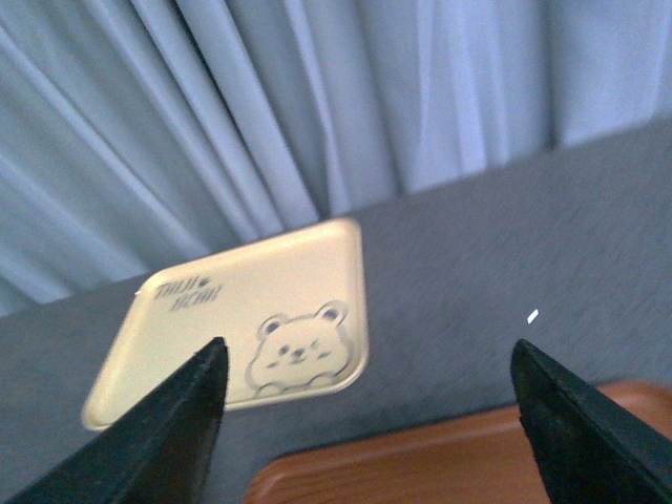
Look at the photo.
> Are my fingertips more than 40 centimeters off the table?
nope
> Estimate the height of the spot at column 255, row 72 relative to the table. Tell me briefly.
The spot at column 255, row 72 is 20.0 centimeters above the table.
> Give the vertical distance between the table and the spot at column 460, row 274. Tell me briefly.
The spot at column 460, row 274 is 0.0 centimeters above the table.
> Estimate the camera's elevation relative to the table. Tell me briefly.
The camera is 30.7 centimeters above the table.
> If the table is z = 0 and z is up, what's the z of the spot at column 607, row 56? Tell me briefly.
Measured up from the table, the spot at column 607, row 56 is at 10.2 centimeters.
